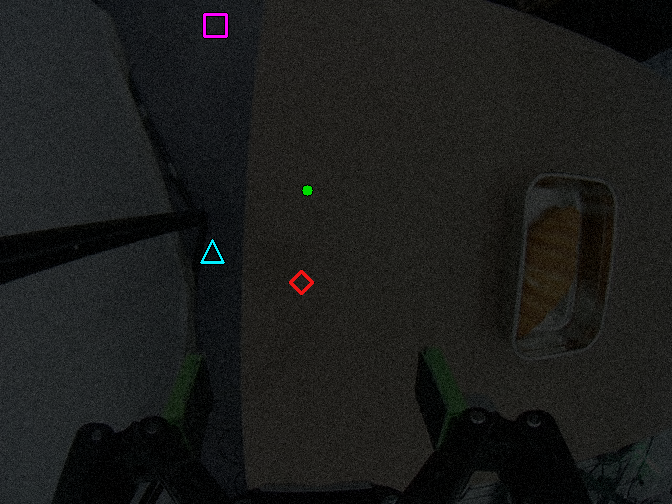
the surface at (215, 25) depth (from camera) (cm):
104.4
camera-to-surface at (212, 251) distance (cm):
117.2
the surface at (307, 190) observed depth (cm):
35.2
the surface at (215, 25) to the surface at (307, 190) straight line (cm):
104.6
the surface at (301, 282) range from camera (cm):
36.7
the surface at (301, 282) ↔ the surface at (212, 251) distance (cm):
88.3
